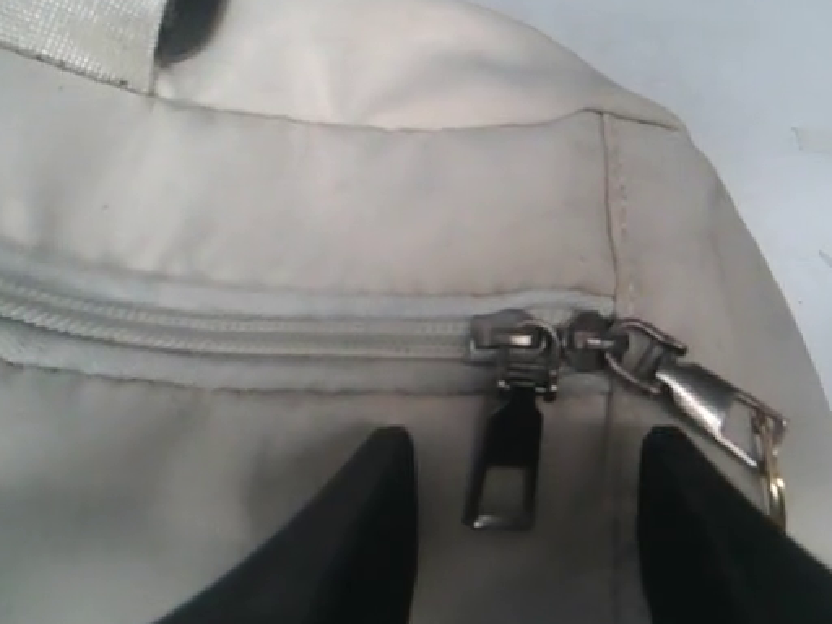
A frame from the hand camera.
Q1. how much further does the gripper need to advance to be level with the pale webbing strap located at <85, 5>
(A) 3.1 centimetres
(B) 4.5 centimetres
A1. A

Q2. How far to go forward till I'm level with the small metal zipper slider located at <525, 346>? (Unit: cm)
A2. 0.9 centimetres

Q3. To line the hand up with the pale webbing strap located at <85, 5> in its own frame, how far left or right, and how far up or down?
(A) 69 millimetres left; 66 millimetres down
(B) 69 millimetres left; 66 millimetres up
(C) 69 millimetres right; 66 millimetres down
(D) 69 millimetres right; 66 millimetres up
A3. B

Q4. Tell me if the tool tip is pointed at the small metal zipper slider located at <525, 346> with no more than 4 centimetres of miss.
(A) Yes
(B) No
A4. A

